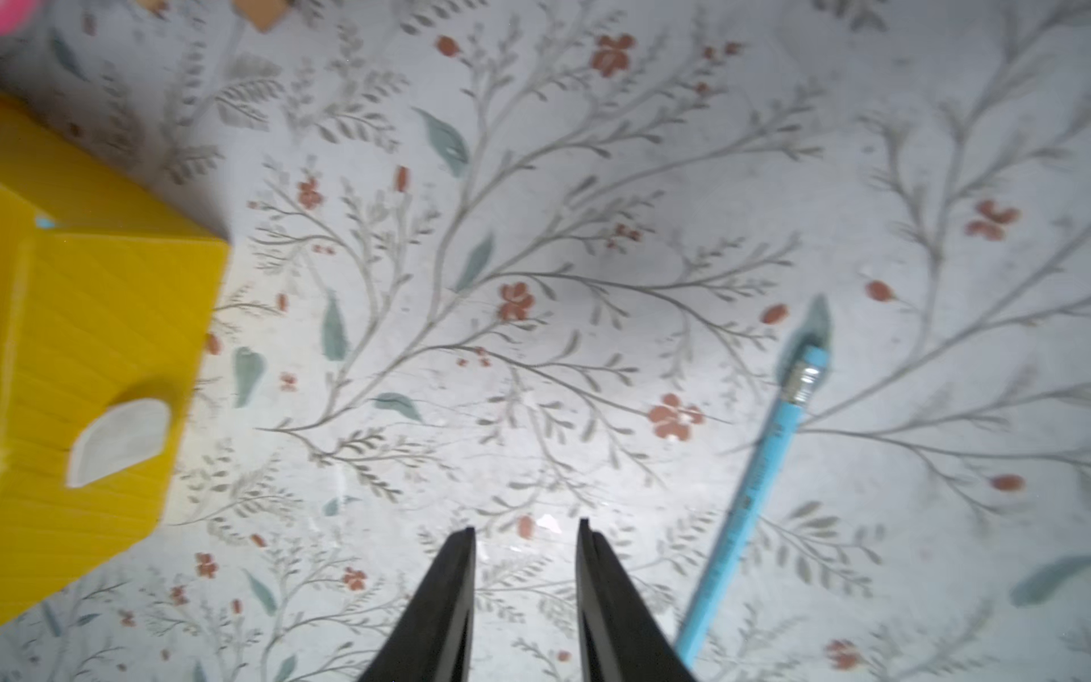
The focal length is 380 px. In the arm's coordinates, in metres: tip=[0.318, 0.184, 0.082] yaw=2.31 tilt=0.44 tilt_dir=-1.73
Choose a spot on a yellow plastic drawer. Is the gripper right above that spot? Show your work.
Yellow plastic drawer: at (88, 355)
Spot straight below the gripper: (577, 444)
Error right in the image ≈ -0.190 m
Error up in the image ≈ 0.034 m
Image right, in the arm's axes = (cos(yaw), sin(yaw)) = (cos(2.31), sin(2.31)) = (-0.674, 0.739)
Image up, in the arm's axes = (-sin(yaw), cos(yaw)) = (-0.739, -0.674)
Move = error right × image right + error up × image up = -0.190 × (-0.674, 0.739) + 0.034 × (-0.739, -0.674) = (0.103, -0.163) m
New position = tip + move = (0.318, 0.184) + (0.103, -0.163) = (0.421, 0.021) m
Length of the move = √(0.103² + (-0.163)²) = 0.193 m
Lined up (within 0.02 m)? 0.193 ≥ 0.02, so no
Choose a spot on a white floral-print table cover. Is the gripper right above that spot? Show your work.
White floral-print table cover: at (532, 237)
Spot straight below the gripper: (577, 444)
Error right in the image ≈ -0.019 m
Error up in the image ≈ 0.078 m
Image right, in the arm's axes = (cos(yaw), sin(yaw)) = (cos(2.31), sin(2.31)) = (-0.674, 0.739)
Image up, in the arm's axes = (-sin(yaw), cos(yaw)) = (-0.739, -0.674)
Move = error right × image right + error up × image up = -0.019 × (-0.674, 0.739) + 0.078 × (-0.739, -0.674) = (-0.045, -0.067) m
New position = tip + move = (0.318, 0.184) + (-0.045, -0.067) = (0.273, 0.117) m
Length of the move = √((-0.045)² + (-0.067)²) = 0.081 m
Lined up (within 0.02 m)? 0.081 ≥ 0.02, so no
